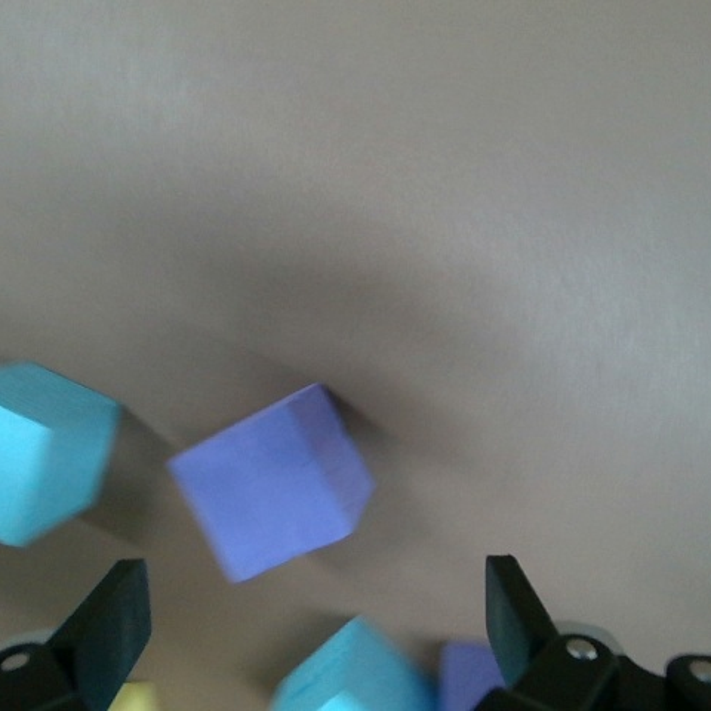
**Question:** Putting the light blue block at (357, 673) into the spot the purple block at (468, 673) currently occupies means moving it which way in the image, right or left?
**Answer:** Right.

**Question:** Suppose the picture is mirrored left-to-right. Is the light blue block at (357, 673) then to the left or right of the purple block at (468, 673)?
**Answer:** Right.

